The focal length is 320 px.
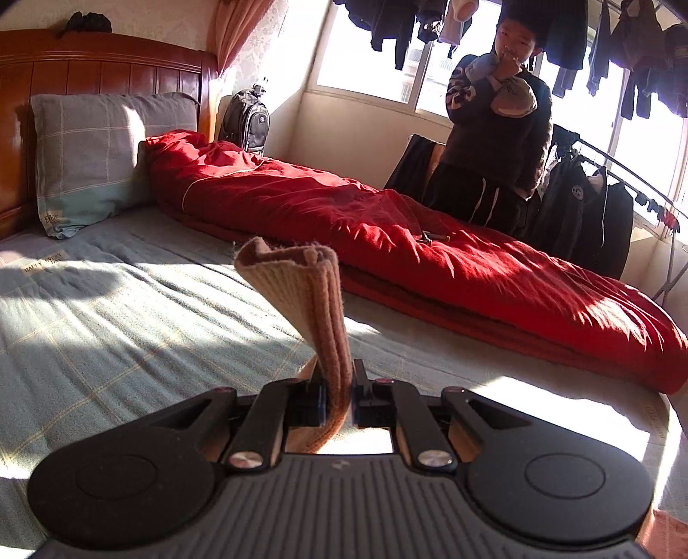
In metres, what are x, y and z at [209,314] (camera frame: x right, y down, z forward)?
(-0.202, 0.037, 0.468)

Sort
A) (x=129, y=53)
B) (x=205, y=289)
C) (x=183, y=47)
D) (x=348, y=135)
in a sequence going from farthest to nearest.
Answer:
(x=348, y=135) → (x=183, y=47) → (x=129, y=53) → (x=205, y=289)

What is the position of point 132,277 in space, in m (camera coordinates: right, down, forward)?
(-0.377, -0.023, 0.495)

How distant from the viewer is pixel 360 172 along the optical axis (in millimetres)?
2182

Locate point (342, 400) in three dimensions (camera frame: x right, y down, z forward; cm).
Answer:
(0.1, 3.6, 10.0)

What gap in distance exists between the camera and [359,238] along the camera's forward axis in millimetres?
670

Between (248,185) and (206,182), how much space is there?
0.112m

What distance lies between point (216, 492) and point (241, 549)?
16 millimetres

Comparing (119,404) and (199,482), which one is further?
(119,404)

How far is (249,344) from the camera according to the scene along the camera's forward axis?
435mm

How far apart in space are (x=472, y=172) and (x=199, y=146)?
900 mm

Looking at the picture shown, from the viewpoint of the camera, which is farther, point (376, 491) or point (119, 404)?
point (119, 404)

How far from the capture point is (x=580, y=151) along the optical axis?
119.4 cm

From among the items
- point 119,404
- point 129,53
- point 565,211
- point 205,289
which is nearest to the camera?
point 119,404

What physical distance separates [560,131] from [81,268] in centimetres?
191.5

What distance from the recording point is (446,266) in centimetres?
63.1

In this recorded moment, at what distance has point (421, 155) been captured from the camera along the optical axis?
1.514 m

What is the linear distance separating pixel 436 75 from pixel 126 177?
2.047 metres

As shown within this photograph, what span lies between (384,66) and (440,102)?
1.588 ft

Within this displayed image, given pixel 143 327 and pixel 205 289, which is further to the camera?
pixel 205 289

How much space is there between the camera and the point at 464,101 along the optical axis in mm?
873

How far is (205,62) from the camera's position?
3.244 ft

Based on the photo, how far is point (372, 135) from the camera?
6.790ft
